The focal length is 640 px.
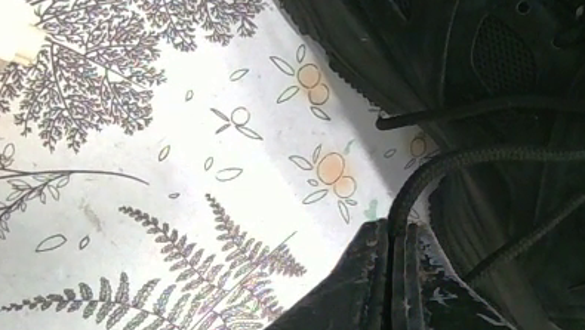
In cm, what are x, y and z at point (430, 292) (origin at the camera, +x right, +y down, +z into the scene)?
(2.1, 1.9, 9.4)

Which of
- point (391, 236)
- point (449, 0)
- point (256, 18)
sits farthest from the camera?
point (256, 18)

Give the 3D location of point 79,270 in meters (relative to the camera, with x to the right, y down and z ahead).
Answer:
(-0.065, 0.033, 0.216)

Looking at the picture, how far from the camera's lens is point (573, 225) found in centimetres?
20.3

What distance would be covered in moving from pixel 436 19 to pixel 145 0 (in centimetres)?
9.6

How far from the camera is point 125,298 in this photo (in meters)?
0.222

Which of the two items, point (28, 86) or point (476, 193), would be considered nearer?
point (28, 86)

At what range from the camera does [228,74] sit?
0.764ft

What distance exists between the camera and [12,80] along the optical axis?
8.10 inches

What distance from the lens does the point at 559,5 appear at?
186 millimetres

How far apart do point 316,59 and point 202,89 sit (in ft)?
0.151

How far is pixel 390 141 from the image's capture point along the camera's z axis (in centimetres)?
26.3

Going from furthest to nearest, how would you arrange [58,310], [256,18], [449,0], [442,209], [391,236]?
[442,209] → [256,18] → [58,310] → [449,0] → [391,236]

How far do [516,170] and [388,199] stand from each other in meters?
0.066

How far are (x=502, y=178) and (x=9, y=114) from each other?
0.519 ft

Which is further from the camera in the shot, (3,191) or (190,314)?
(190,314)

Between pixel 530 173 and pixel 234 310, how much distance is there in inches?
4.58

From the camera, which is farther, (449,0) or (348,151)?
(348,151)

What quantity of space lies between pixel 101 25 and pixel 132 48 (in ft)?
0.037

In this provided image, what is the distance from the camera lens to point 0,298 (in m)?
0.207

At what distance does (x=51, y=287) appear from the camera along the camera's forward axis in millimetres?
212

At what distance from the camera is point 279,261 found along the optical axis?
0.244 m

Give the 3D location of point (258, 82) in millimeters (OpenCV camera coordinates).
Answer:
(-11, -30, 238)
